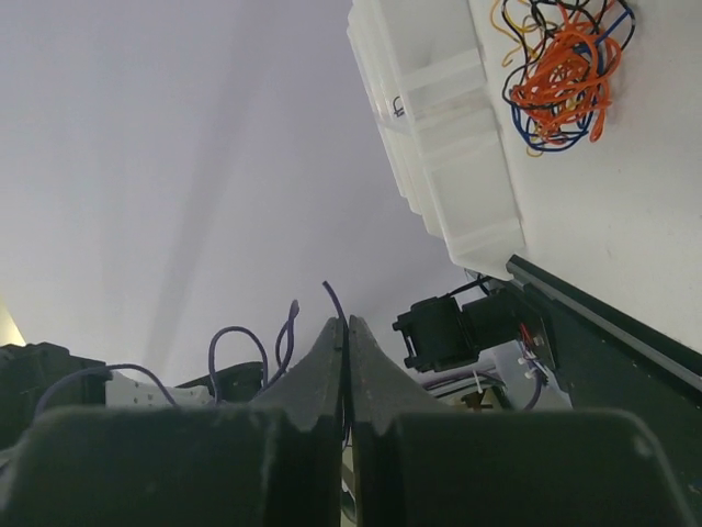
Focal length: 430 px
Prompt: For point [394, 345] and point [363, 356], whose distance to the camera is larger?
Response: Point [394, 345]

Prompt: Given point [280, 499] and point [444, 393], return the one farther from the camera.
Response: Point [444, 393]

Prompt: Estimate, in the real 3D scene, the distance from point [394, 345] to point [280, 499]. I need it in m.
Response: 0.863 m

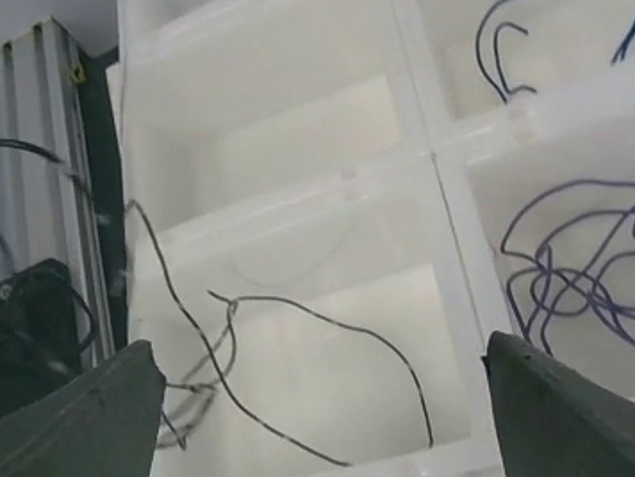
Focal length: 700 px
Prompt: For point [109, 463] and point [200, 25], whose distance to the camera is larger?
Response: Point [200, 25]

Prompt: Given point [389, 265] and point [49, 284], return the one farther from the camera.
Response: Point [49, 284]

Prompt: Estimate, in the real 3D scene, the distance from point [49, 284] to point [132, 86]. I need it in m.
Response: 0.137 m

